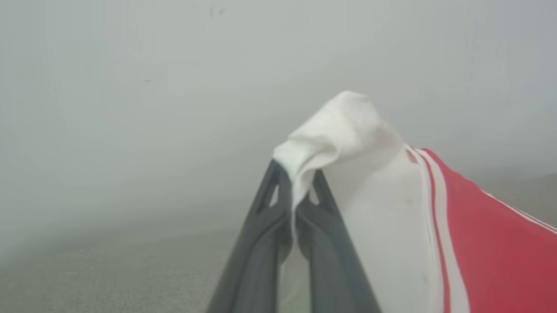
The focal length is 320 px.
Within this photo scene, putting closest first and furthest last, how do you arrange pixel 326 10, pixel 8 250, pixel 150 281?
pixel 150 281 < pixel 326 10 < pixel 8 250

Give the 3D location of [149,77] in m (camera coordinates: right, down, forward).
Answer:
(-0.186, -0.115, 0.475)

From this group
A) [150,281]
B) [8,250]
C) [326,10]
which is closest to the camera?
[150,281]

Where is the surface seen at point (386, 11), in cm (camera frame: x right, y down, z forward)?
(16.1, -21.9, 46.0)

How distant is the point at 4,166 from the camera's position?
1.723ft

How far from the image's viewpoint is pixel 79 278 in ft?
1.246

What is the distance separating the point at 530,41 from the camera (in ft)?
1.685

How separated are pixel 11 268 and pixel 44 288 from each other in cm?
6.3

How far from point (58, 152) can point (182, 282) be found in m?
0.317

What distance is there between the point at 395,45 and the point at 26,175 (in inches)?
24.52

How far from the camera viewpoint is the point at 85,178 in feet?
1.819

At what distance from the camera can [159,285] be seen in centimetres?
36.5

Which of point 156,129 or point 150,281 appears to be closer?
point 150,281

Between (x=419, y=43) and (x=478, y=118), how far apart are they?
0.217 m

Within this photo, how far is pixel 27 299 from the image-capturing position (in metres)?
0.359

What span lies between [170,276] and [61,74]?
316mm

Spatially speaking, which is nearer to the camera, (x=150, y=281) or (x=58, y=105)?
(x=150, y=281)

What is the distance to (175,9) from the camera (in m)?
0.429

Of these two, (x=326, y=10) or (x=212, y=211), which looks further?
(x=212, y=211)

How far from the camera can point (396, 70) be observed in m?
0.515

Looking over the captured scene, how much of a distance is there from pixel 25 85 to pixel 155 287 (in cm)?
33.9

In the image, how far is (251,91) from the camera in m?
0.505

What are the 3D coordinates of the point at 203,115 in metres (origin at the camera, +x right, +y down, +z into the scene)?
(-0.118, -0.065, 0.517)
